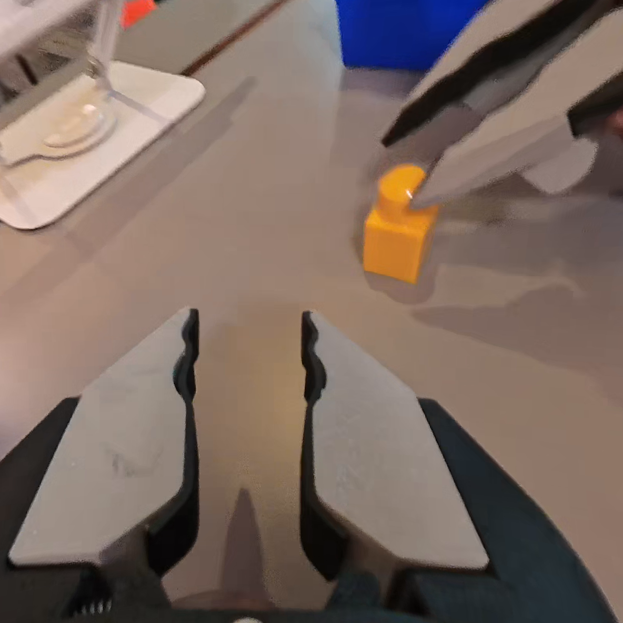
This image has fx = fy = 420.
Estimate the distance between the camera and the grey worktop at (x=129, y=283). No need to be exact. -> 279 millimetres
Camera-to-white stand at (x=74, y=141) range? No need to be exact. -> 371 millimetres
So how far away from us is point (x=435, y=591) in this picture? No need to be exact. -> 59 millimetres
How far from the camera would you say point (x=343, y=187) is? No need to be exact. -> 320 millimetres
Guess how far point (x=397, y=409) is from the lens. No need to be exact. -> 92 millimetres
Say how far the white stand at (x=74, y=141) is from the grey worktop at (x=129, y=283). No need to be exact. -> 186 millimetres
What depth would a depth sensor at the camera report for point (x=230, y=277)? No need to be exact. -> 276 millimetres
